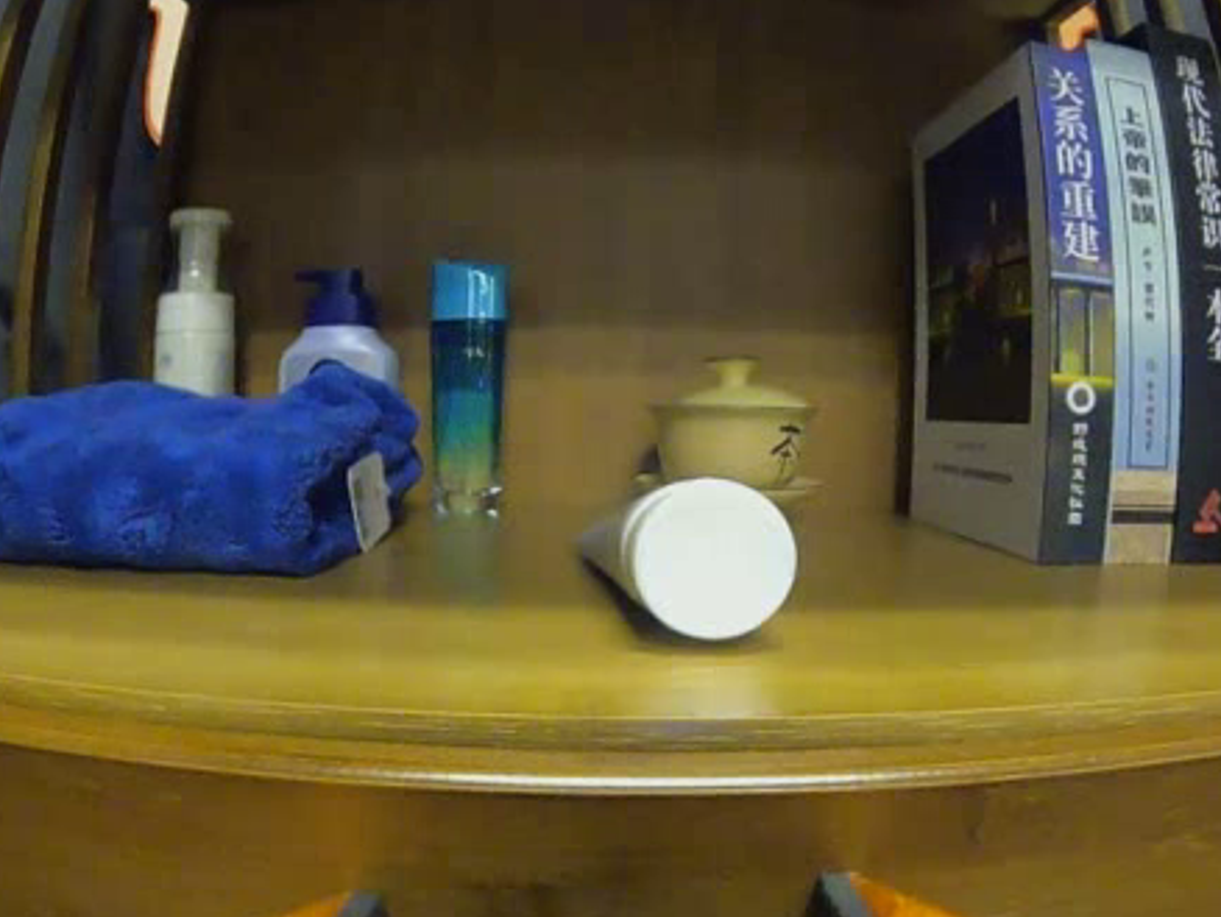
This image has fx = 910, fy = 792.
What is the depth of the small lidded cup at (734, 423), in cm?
44.0
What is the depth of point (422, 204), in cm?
50.1
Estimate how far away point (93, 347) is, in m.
0.42
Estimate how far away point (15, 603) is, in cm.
22.7
